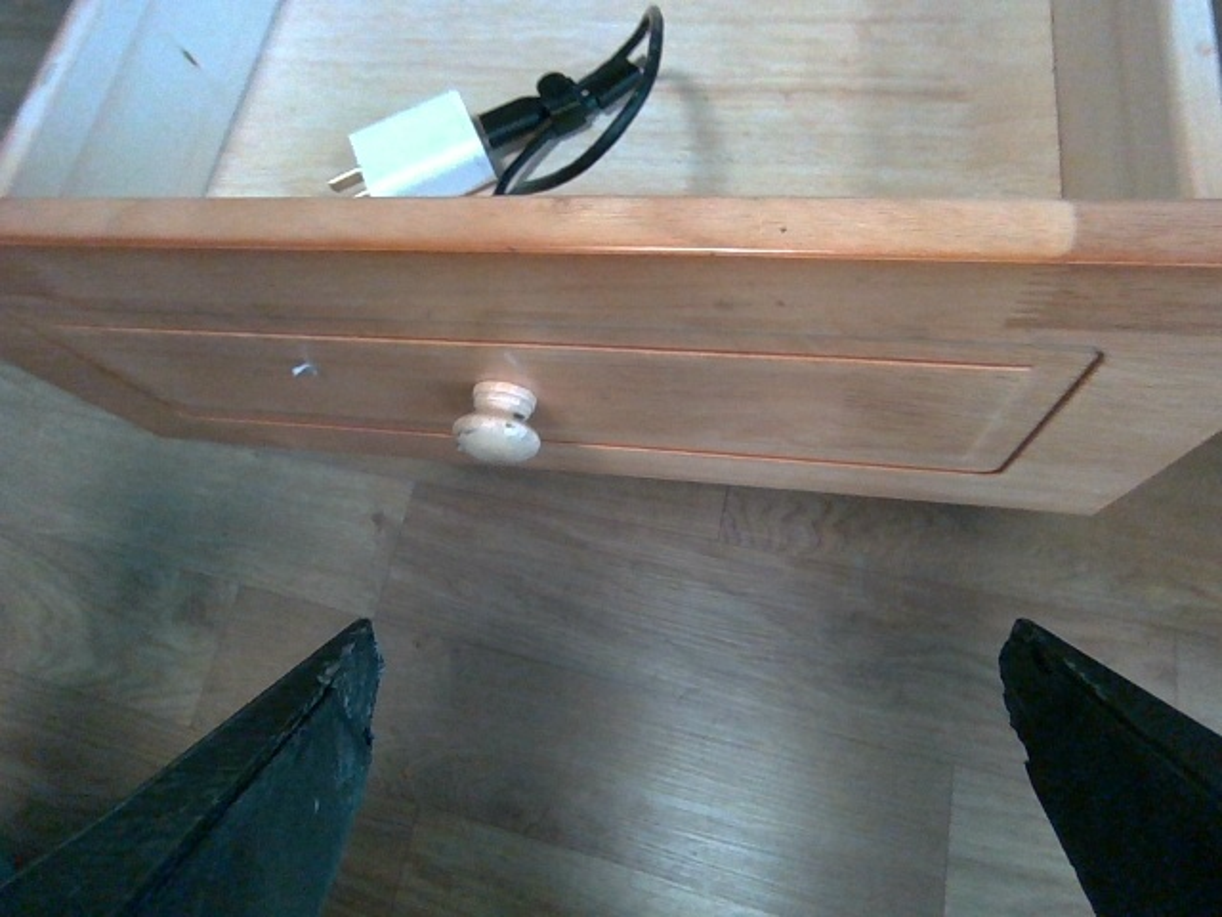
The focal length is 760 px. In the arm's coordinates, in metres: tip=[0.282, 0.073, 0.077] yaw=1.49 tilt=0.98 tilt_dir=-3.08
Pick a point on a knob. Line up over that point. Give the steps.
Knob: at (499, 423)
Where the gripper would land: (748, 783)
Error right in the image ~ -0.054 m
Error up in the image ~ 0.076 m
Image right, in the arm's axes = (cos(yaw), sin(yaw)) = (cos(1.49), sin(1.49)) = (0.081, 0.997)
Image up, in the arm's axes = (-sin(yaw), cos(yaw)) = (-0.997, 0.081)
Move = error right * image right + error up * image up = -0.054 * (0.081, 0.997) + 0.076 * (-0.997, 0.081) = (-0.080, -0.048) m
New position = tip + move = (0.282, 0.073) + (-0.080, -0.048) = (0.202, 0.025) m
Distance to move = sqrt((-0.080)**2 + (-0.048)**2) = 0.093 m
Lined up before moving (within 0.02 m)? 0.093 >= 0.02, so no
